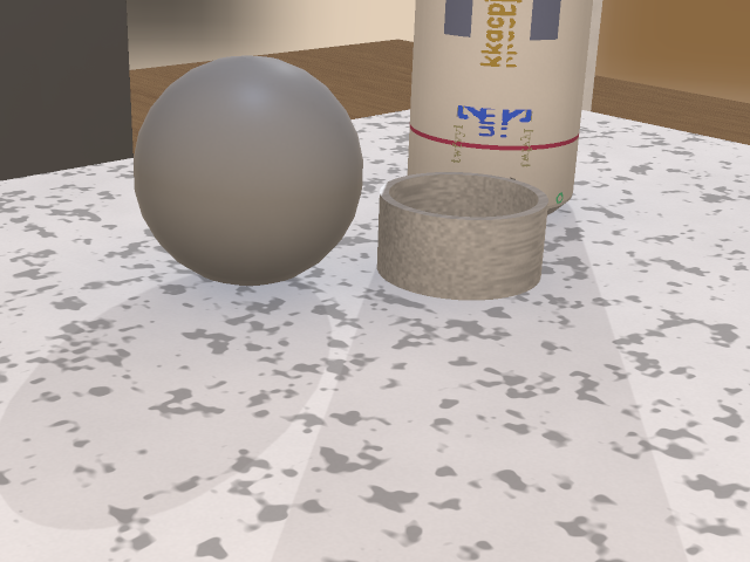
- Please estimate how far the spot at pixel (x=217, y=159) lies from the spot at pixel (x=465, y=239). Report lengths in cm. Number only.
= 6.4
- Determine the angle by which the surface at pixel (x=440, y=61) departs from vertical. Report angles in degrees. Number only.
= 0
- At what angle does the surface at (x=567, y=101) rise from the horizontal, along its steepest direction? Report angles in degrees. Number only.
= 90
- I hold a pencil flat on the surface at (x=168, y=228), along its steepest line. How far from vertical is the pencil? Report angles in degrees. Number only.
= 15
